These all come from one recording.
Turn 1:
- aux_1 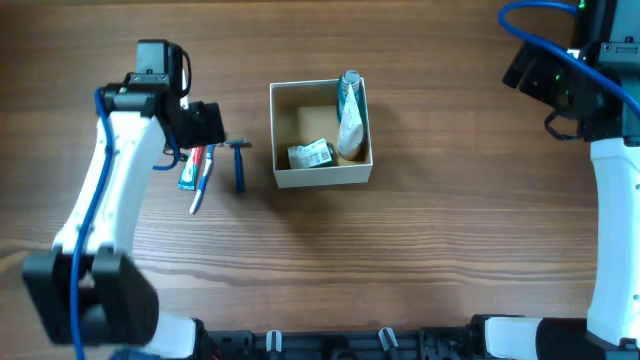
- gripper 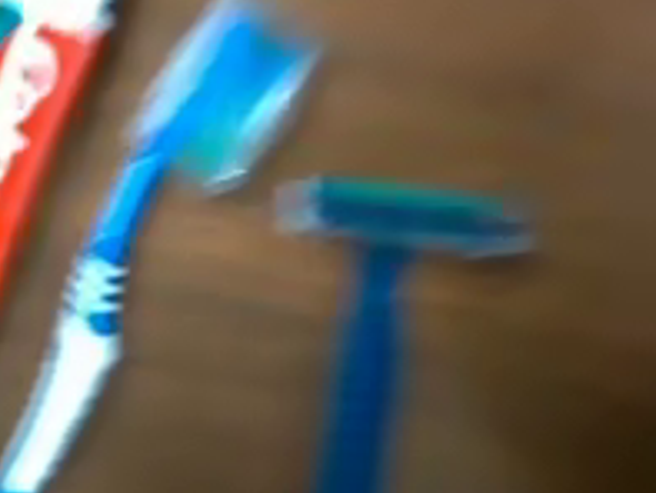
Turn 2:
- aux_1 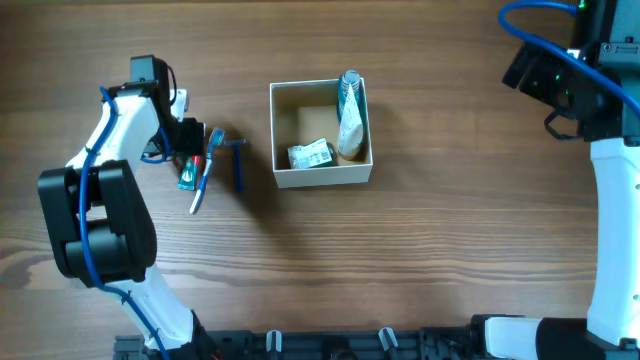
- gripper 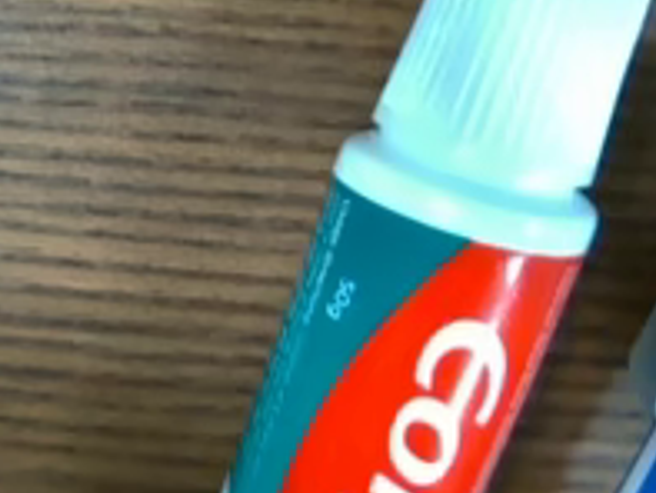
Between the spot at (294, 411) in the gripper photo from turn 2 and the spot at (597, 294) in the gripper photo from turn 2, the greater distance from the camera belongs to the spot at (597, 294) in the gripper photo from turn 2.
